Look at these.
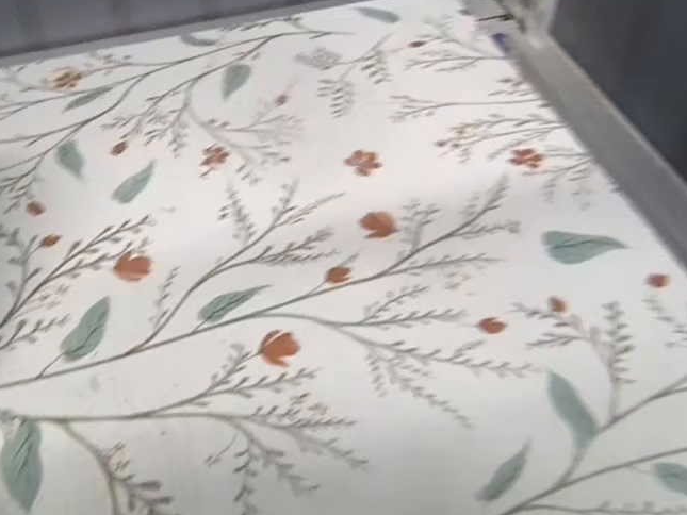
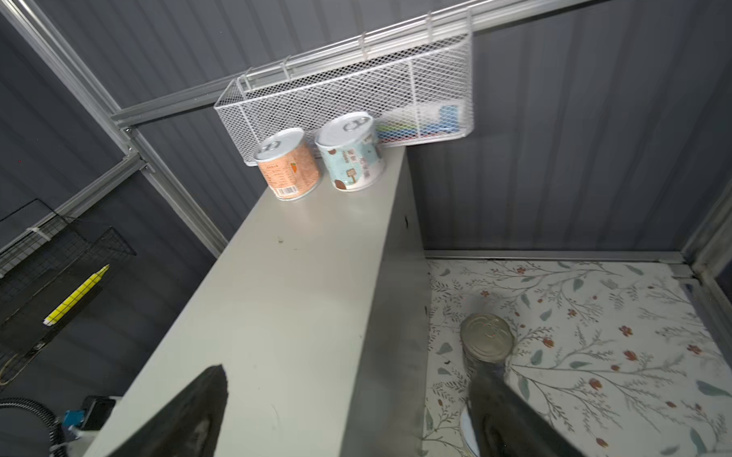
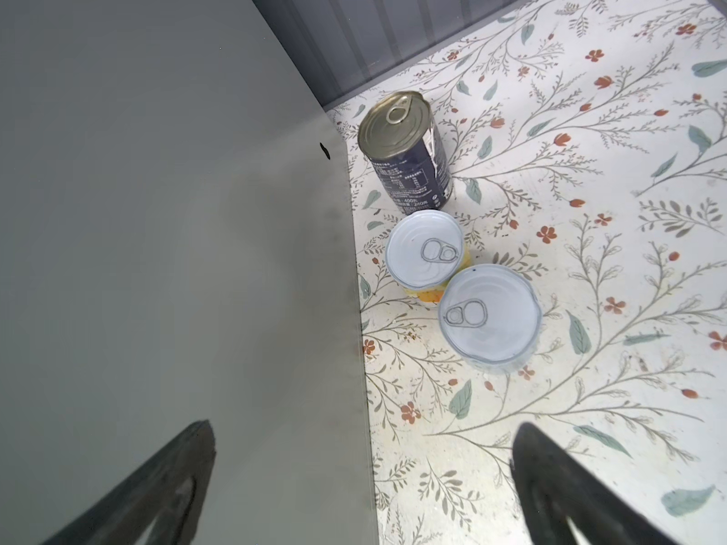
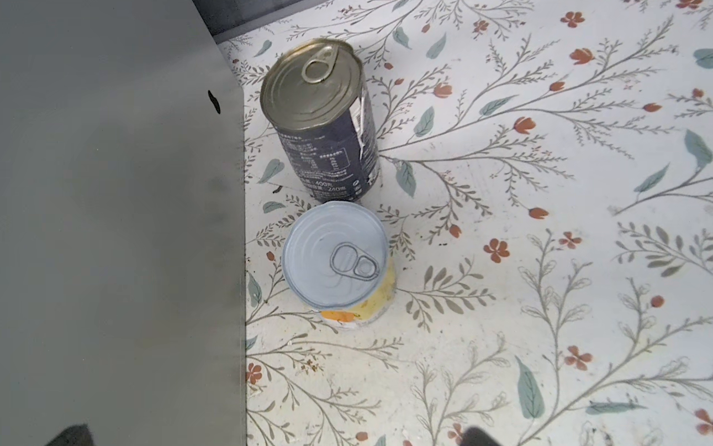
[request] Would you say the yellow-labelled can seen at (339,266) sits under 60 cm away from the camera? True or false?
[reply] True.
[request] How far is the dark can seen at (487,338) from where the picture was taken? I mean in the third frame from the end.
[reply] 42.7 cm.
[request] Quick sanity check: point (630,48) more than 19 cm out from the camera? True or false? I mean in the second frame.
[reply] True.
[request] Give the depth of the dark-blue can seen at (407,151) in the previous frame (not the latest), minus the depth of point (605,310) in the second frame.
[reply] -24.0 cm.
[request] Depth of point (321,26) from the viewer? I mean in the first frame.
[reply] 42.6 cm.
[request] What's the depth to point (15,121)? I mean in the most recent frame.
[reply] 12.2 cm.
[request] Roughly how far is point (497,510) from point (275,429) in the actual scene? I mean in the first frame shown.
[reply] 7.6 cm.
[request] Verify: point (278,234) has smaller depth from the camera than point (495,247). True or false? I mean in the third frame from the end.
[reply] True.
